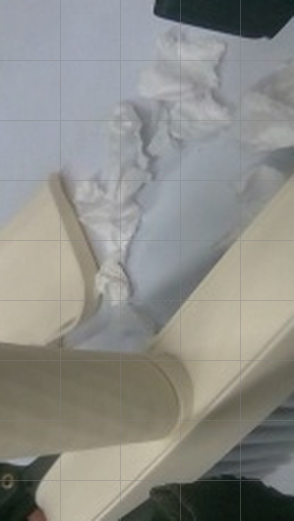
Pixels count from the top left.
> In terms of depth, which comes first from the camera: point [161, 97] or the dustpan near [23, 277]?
point [161, 97]
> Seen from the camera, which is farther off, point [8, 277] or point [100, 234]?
point [8, 277]
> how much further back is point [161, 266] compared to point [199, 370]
around 200 mm
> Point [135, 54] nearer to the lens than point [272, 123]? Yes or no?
no
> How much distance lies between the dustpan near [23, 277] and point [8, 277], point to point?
around 21 mm
